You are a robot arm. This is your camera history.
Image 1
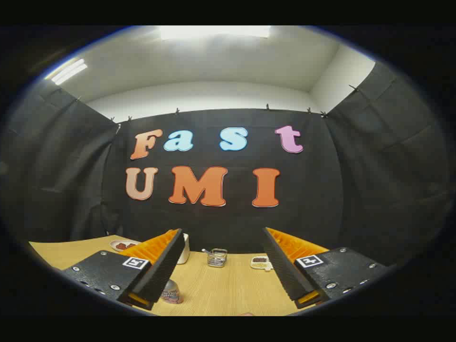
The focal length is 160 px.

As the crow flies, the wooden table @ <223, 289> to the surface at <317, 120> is one hundred thirty-four centimetres.
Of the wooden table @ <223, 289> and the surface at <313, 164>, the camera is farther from the surface at <313, 164>.
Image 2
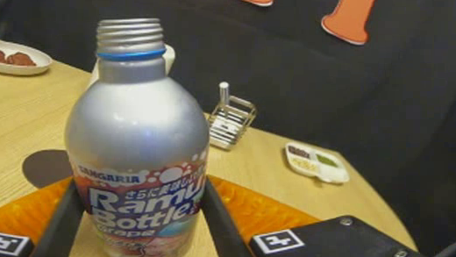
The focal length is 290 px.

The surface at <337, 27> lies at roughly seventy-three centimetres from the camera.
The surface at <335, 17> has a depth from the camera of seventy-two centimetres.
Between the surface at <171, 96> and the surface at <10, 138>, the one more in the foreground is the surface at <171, 96>.
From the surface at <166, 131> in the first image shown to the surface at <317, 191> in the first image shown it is one hundred fourteen centimetres.
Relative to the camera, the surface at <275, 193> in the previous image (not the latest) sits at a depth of eighty-nine centimetres.
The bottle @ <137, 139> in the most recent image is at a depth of ten centimetres.
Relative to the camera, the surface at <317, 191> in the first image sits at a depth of eighty-eight centimetres.
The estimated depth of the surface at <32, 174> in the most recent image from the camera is twenty-five centimetres.
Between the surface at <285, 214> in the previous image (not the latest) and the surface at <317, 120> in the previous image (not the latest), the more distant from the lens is the surface at <317, 120> in the previous image (not the latest).
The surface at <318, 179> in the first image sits ninety centimetres from the camera.
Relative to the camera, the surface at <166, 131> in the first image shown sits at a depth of one hundred three centimetres.
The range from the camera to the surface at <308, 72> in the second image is seventy-eight centimetres.
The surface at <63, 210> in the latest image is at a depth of ten centimetres.
